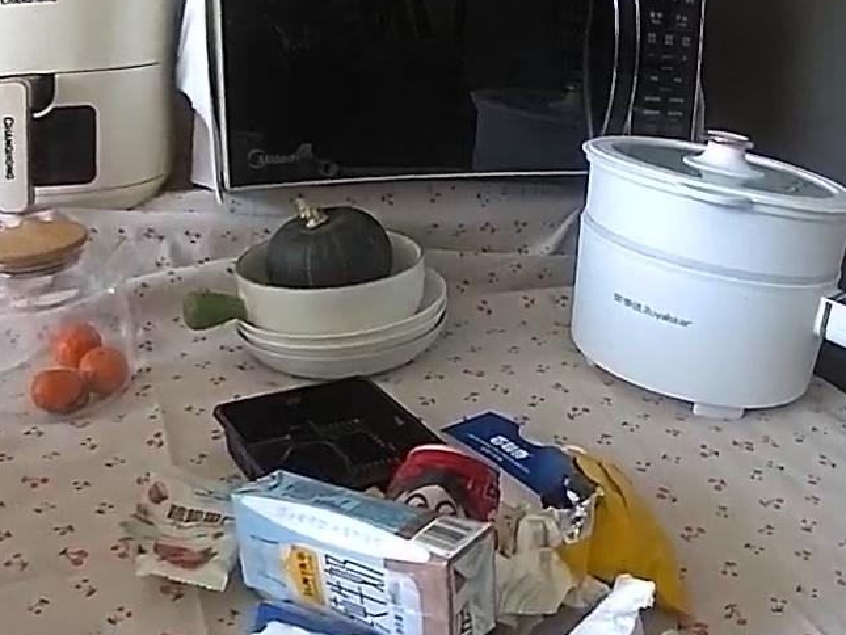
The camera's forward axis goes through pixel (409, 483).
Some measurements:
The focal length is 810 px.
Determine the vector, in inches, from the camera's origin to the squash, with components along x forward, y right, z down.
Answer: (23.4, -1.5, -5.4)
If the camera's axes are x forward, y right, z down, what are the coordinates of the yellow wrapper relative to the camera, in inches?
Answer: (15.5, 5.0, 1.9)
